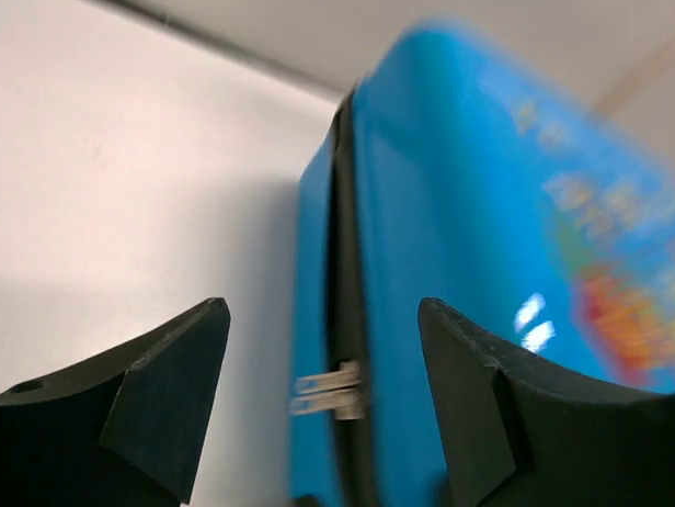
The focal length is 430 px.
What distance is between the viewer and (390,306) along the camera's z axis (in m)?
0.263

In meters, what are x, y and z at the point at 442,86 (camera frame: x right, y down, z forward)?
(0.071, -0.113, 0.289)

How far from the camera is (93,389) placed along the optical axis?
0.071m

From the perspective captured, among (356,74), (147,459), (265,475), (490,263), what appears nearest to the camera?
(147,459)

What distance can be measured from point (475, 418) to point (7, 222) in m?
0.337

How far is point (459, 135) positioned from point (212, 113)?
300 mm

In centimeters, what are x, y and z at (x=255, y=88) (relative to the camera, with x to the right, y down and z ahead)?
(-10.1, -20.3, 53.0)

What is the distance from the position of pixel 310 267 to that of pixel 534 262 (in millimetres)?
191

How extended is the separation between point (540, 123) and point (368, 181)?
0.475 ft

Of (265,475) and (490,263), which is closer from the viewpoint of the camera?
(490,263)

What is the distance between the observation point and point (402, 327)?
0.251 metres

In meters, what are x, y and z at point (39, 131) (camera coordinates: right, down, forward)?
(-0.241, -0.099, 0.346)

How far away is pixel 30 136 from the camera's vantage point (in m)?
0.339

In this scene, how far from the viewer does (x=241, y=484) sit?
29.0 centimetres

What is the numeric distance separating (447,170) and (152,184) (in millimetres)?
258

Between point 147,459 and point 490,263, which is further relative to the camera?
point 490,263

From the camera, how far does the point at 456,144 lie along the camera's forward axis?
0.262m

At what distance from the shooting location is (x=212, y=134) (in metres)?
0.448

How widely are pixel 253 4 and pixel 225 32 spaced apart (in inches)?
2.10

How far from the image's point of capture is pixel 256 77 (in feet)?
1.779

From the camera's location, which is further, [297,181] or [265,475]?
[297,181]

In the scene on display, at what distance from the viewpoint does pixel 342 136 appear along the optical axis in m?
0.360

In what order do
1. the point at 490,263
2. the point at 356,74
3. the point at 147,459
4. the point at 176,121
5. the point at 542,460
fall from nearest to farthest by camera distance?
the point at 542,460
the point at 147,459
the point at 490,263
the point at 176,121
the point at 356,74
